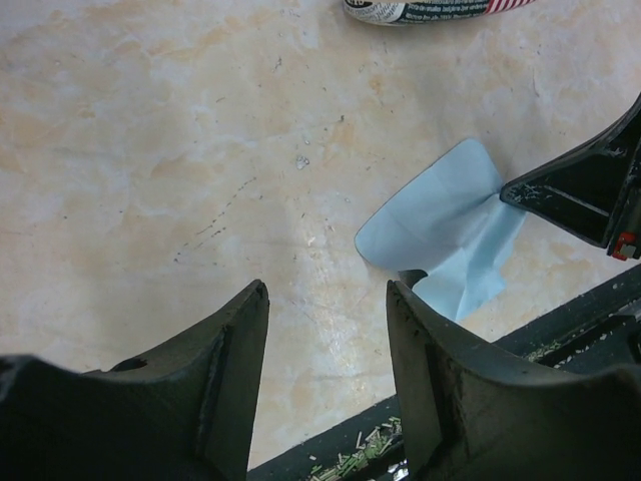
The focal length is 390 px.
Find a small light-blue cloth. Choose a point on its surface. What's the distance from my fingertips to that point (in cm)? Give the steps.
Where the fingertips would meet: at (328, 291), depth ≈ 14.9 cm
Small light-blue cloth: at (448, 227), depth ≈ 28.5 cm
Forward = object depth − fingertip depth = 28.5 − 14.9 = 13.6 cm
Right of the fingertips ≈ 8.8 cm
Down from the fingertips ≈ -2.9 cm
Straight-line distance = √(forward² + right² + down²) = √(13.6² + 8.8² + (-2.9)²) = 16.5 cm
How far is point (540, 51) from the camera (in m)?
0.348
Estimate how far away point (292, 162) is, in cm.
24.8
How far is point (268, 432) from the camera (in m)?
0.228
